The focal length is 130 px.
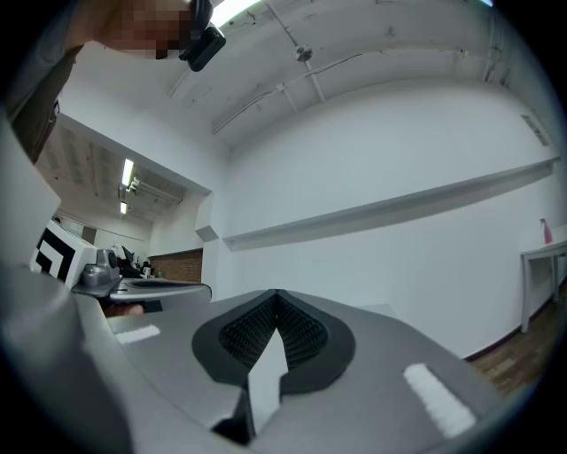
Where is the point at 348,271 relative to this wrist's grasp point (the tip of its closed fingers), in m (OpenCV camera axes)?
(0.534, 0.319, 0.842)

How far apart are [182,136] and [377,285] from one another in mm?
2645

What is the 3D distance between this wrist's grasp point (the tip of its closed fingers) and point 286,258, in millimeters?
1183

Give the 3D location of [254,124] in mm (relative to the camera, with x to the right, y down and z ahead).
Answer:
(-403, -1528, 1761)

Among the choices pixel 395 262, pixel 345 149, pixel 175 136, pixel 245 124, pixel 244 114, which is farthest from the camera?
pixel 245 124

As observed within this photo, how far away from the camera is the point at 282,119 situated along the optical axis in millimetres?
1681

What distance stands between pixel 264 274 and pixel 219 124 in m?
2.272

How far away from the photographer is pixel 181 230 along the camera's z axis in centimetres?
256.5

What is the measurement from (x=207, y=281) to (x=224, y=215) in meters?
0.875

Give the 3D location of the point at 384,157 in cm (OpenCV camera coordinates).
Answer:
(84.0, -54.0, 85.8)

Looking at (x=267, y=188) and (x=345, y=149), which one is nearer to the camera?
(x=345, y=149)

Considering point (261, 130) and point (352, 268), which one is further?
point (261, 130)

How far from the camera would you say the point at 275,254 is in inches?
52.28

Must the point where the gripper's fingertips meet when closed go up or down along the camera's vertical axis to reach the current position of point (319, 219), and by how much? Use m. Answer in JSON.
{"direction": "up", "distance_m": 0.093}

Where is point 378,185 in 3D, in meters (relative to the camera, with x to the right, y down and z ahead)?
(0.725, -0.285, 0.847)

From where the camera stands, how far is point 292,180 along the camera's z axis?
4.150 feet

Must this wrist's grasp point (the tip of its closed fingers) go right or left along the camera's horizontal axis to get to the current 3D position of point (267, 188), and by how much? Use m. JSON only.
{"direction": "left", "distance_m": 0.133}

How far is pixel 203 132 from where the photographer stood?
1657mm

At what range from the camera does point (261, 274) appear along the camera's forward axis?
1350mm

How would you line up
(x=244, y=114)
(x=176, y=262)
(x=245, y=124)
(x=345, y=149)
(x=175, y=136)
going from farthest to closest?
(x=176, y=262) > (x=245, y=124) > (x=244, y=114) > (x=175, y=136) > (x=345, y=149)

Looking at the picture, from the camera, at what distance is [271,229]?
4.301 feet

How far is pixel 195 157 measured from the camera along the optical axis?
1.525 metres

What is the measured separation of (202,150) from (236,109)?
2.618 ft

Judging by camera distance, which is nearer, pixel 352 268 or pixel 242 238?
pixel 352 268

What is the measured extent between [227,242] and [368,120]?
2128mm

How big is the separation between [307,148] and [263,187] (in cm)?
63.3

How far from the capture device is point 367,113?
1.019 meters
